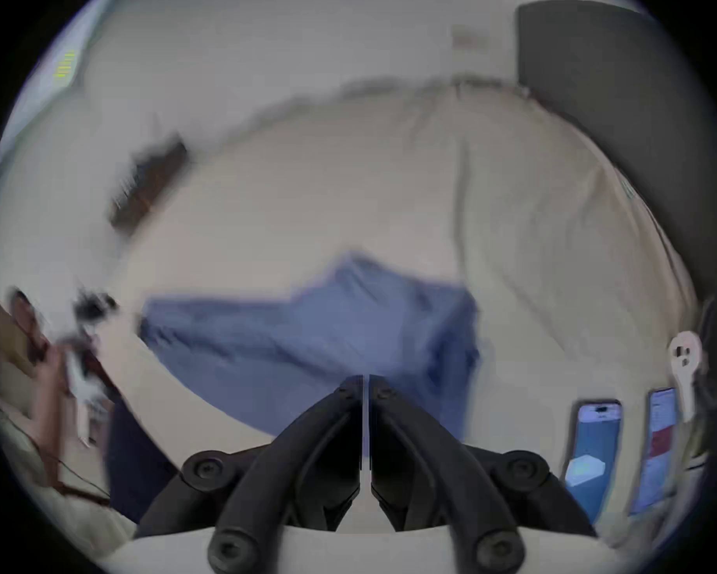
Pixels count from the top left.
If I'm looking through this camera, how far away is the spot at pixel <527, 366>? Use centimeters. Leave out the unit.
18.0
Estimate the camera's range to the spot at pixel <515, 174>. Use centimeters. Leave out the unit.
32.0
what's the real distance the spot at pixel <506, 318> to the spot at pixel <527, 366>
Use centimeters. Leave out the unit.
6.0
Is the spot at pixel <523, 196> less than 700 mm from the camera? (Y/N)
Y
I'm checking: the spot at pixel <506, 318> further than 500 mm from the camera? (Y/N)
N
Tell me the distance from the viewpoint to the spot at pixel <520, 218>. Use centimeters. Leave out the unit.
27.1
